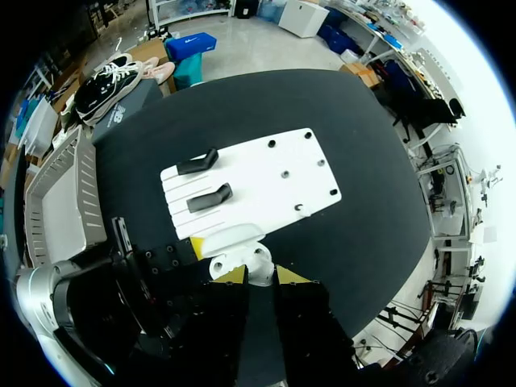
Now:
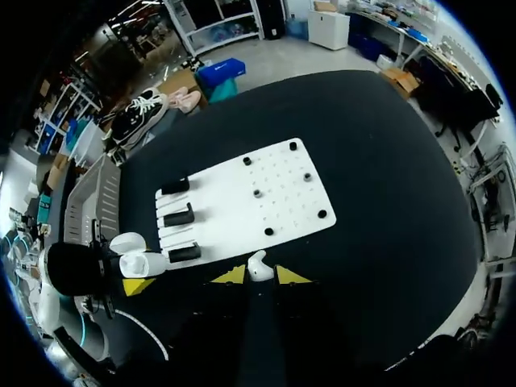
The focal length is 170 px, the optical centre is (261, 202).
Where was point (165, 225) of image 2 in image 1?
[190, 210]
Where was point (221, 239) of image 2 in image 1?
[256, 218]
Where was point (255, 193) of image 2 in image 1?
[285, 173]
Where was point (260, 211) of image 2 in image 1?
[288, 190]
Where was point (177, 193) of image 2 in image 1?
[194, 173]
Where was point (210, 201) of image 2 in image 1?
[237, 182]
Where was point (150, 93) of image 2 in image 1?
[123, 59]
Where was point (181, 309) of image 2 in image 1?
hidden
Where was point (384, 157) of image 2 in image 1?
[368, 151]
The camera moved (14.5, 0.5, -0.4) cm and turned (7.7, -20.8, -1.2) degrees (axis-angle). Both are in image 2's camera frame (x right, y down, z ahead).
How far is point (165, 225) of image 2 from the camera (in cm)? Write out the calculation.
In image 1: (190, 210)
Lens distortion: too large to triangulate
Estimated depth: about 24.7 cm
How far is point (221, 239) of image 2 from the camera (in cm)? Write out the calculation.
In image 1: (256, 218)
Lens distortion: small
With the camera's turn undone = (256, 218) rotated by (-7.7, 20.8, 1.2) degrees = (320, 244)
Shift in x = 320 - 221 = 99 px
Pixels from centre = 320 - 261 = 59 px
Depth = (focal length * move right - pixels from centre * move ahead) / shift = (170 * 14.5 - 59 * (-0.4)) / 99 = (2465 - (-23.6)) / 99 = 2488.6 / 99 = 25.1 cm
